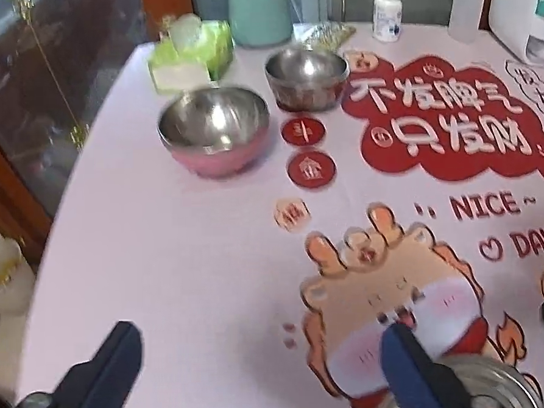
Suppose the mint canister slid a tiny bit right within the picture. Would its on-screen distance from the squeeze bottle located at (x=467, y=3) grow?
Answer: No
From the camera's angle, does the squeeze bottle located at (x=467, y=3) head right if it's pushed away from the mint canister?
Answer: Yes
